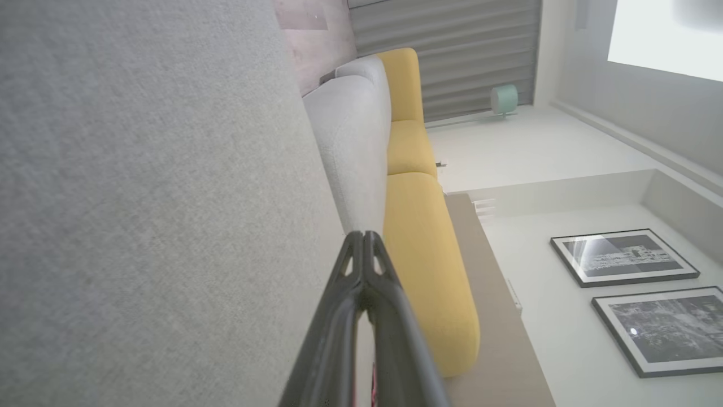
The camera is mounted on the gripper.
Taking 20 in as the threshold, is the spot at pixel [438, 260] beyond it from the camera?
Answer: yes
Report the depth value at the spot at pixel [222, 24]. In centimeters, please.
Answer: 21.0 cm
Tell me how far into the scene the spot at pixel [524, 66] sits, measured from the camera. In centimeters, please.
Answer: 327.7 cm
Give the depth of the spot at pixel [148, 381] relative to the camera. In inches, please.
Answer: 5.0 in
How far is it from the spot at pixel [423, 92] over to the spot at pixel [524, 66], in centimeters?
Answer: 122.3 cm
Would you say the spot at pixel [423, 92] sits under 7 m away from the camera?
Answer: yes
